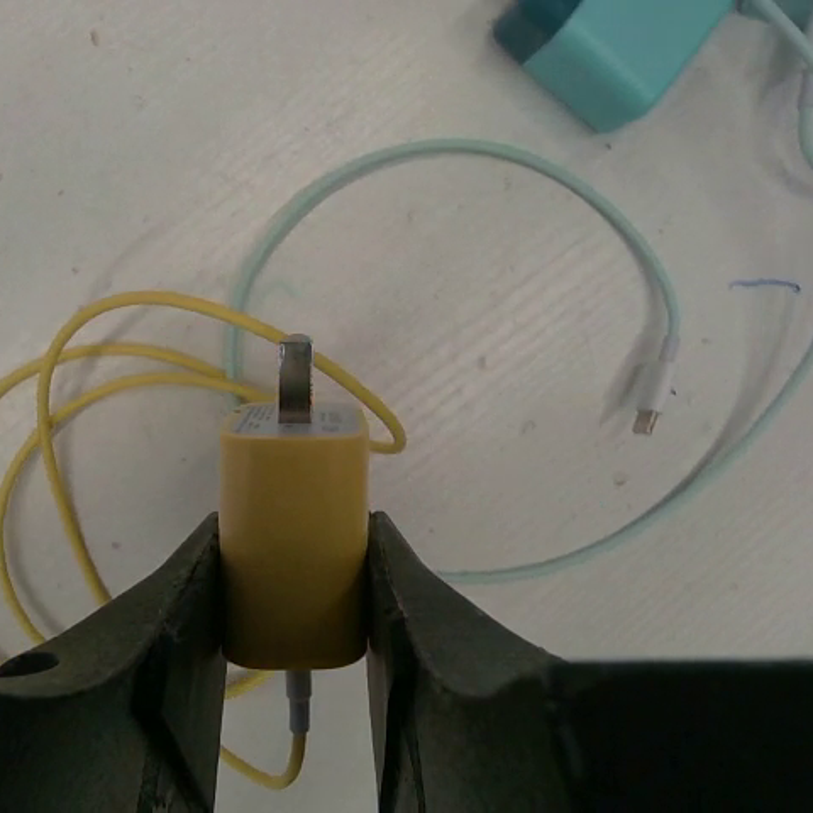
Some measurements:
### If someone behind the camera can't find the yellow plug at (x=292, y=456), should I say check to the right or left of the teal plug at (x=608, y=58)?
left

### Suppose you trimmed away the right half of the picture. Would most of the teal plug at (x=608, y=58) remain?
no

